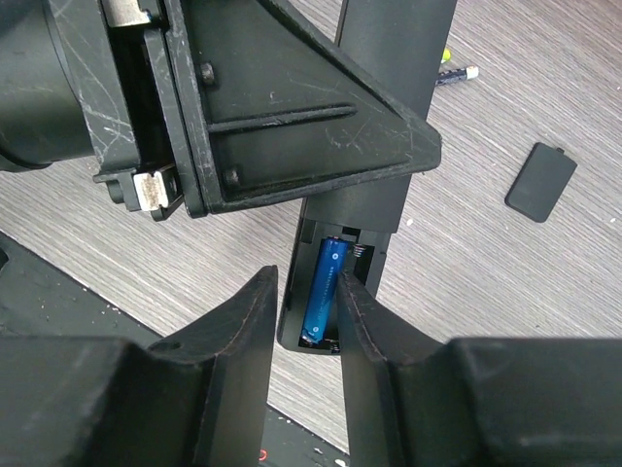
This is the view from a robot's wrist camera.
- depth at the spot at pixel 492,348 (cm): 3.5
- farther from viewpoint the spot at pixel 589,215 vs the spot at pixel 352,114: spot at pixel 589,215
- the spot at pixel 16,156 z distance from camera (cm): 10.8
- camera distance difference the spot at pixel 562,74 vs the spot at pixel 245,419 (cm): 22.4
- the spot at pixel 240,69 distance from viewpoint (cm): 11.1
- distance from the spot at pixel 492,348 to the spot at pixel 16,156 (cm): 13.0
